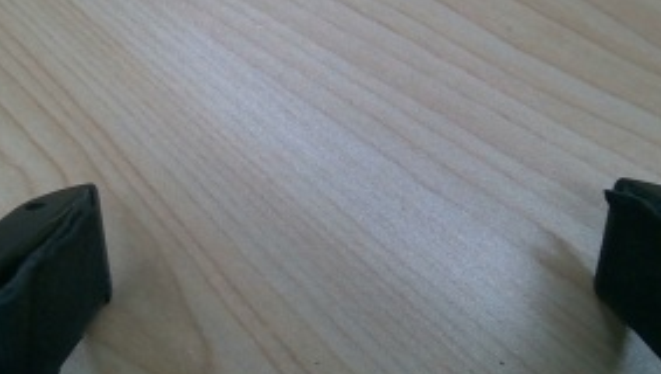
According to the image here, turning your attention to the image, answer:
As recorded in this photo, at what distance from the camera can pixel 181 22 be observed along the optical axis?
12.8 cm

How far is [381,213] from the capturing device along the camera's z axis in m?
0.11

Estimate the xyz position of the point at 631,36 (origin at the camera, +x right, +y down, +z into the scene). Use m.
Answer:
(0.077, -0.039, 0.132)

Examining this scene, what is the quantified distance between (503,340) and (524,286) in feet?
0.04

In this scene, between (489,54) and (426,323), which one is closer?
(426,323)

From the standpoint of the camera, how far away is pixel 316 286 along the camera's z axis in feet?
0.34

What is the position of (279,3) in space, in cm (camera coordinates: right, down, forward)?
(-1.4, -4.9, 13.2)

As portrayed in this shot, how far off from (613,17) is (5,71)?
156 mm

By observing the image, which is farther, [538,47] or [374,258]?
[538,47]

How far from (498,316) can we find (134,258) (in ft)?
0.24

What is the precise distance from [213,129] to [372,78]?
40 mm

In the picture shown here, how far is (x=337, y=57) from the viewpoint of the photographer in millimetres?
126

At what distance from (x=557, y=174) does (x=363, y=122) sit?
4.4 centimetres

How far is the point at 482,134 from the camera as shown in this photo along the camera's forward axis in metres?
0.12

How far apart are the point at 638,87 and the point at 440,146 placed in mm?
53

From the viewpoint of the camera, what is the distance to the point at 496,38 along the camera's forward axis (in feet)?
0.43

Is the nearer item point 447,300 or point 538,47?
point 447,300

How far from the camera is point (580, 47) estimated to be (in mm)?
130

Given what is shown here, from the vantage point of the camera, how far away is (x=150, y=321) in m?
0.10

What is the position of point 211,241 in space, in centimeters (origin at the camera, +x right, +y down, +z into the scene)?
(-2.5, 1.1, 10.5)

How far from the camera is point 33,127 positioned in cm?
11.4
